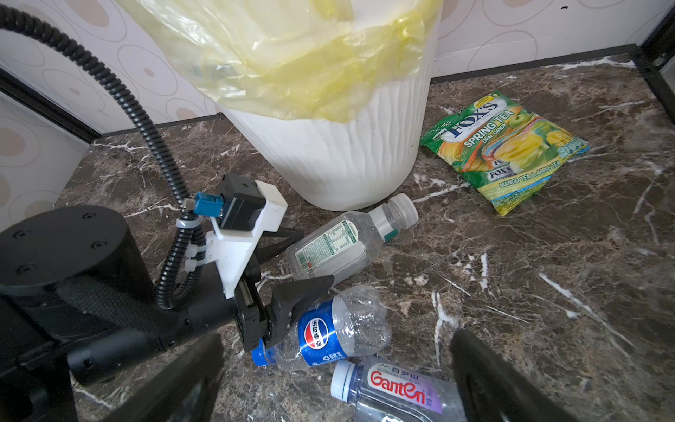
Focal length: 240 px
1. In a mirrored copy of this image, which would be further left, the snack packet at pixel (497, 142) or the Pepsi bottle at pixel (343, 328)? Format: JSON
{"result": "the snack packet"}
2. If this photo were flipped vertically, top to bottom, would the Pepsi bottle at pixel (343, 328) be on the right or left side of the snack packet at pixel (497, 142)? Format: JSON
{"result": "left"}
